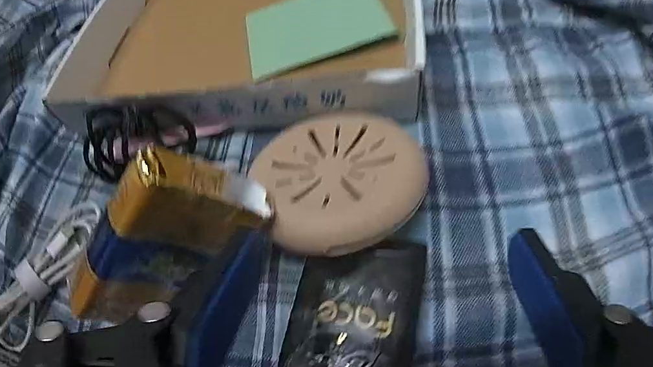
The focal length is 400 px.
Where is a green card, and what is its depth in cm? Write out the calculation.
Pixel: (338, 17)
Opposite edges: (248, 46), (381, 3)
Size in the image = sqrt((381 - 248)^2 + (46 - 3)^2) = 140 px
True size ≈ 9.6 cm
Depth = focal length * true size / size in the image = 400 * 9.6 / 140 = 27.4 cm
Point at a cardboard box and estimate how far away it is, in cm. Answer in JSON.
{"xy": [165, 38], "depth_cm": 27.3}
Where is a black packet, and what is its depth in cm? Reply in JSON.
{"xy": [356, 309], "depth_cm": 13.7}
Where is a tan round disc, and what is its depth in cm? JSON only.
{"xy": [345, 178], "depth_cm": 16.6}
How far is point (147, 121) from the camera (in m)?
0.187
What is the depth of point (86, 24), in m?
0.232
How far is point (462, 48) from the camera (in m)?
0.249
